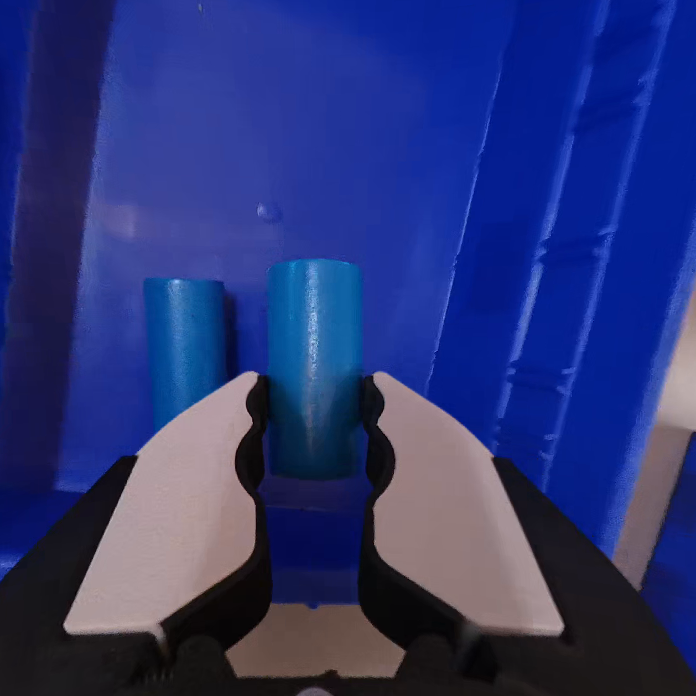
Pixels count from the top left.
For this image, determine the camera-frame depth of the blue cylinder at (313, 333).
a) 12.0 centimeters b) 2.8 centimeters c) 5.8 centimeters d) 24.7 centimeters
a) 12.0 centimeters
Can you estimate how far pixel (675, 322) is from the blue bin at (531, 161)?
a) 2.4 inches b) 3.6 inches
b) 3.6 inches
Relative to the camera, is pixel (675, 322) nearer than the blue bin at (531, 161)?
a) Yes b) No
a) Yes
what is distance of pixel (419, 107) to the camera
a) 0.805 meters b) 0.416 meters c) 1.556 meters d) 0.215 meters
d) 0.215 meters
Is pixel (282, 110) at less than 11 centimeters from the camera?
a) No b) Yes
a) No
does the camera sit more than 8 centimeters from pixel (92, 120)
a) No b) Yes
b) Yes
